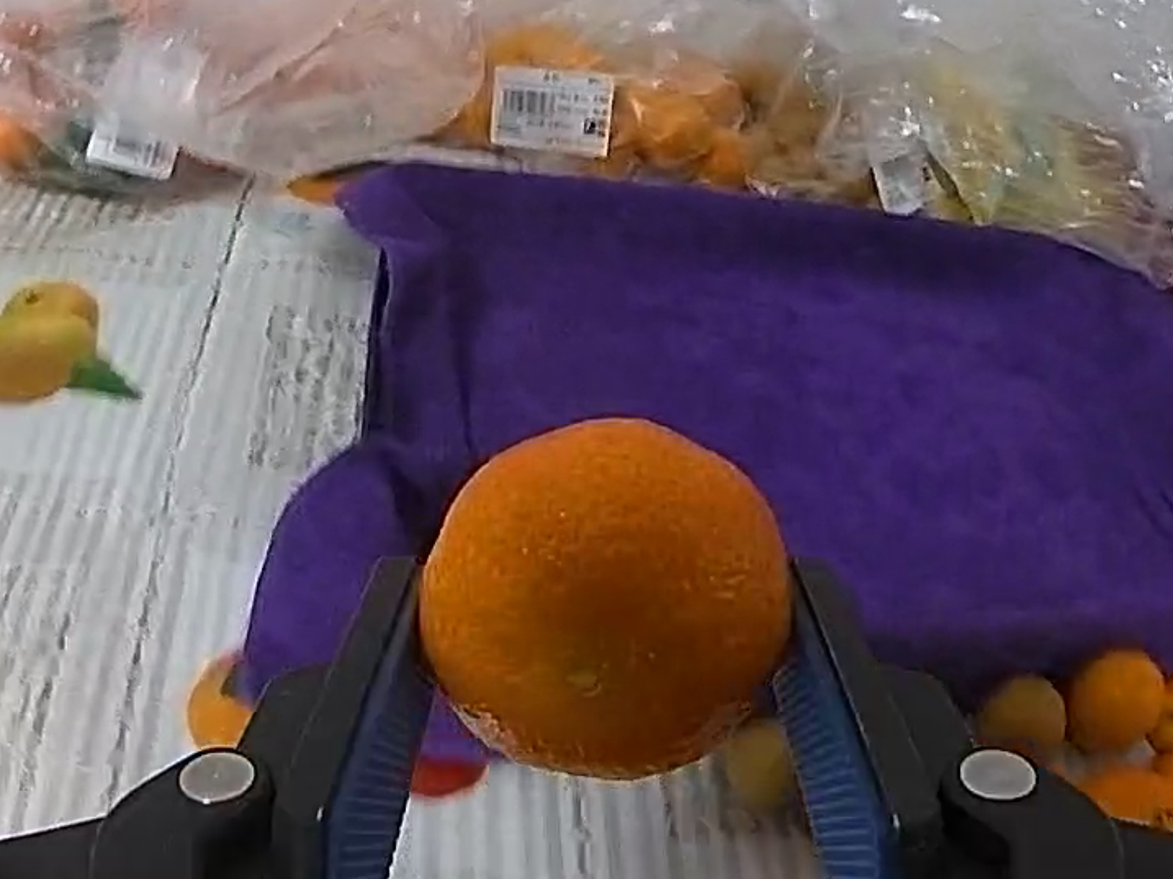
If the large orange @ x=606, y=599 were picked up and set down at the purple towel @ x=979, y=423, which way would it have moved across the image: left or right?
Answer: right
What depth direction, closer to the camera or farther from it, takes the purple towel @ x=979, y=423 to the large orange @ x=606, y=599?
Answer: closer
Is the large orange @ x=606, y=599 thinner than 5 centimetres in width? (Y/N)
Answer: Y
